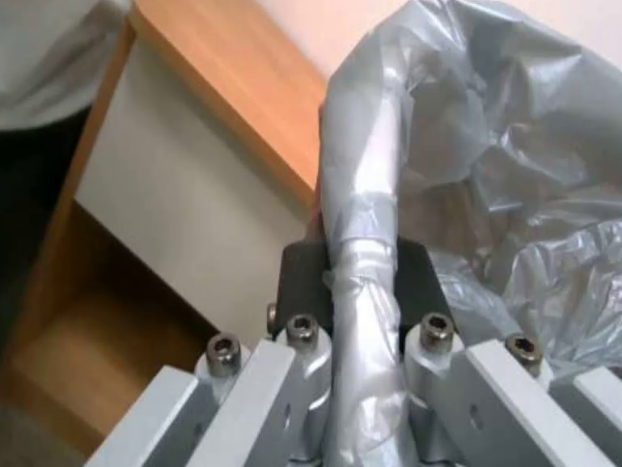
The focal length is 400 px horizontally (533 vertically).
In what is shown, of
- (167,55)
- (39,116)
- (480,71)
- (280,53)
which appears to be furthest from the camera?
(280,53)

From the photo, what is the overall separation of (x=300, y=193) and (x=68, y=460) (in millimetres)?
429

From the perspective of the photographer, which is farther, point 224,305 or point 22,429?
point 22,429

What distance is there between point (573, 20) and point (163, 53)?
1.887 feet

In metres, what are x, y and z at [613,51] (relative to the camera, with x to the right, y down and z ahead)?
(0.447, -0.202, 0.575)

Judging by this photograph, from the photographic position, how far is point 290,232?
36.1 cm

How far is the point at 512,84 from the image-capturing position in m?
0.119

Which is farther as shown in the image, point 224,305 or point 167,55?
point 224,305

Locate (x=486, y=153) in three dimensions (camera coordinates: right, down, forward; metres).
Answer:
(0.061, -0.021, 0.136)

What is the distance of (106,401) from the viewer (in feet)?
1.688

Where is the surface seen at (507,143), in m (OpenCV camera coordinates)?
(0.066, -0.023, 0.131)

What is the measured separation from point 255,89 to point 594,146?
0.294m

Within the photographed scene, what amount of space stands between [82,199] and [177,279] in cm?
10.6

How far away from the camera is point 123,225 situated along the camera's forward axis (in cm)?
38.0

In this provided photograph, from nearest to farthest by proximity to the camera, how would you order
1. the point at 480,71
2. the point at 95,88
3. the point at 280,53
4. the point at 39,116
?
the point at 480,71 → the point at 39,116 → the point at 95,88 → the point at 280,53

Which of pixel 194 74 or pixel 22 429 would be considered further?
pixel 22 429

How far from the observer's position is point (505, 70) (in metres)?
0.117

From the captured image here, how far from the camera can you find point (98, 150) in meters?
0.358

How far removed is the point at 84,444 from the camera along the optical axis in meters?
0.511

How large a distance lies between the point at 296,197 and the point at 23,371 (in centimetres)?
38.5

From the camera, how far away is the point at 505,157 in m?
0.136

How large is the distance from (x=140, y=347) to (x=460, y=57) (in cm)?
58.3

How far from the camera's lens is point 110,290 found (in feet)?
1.985
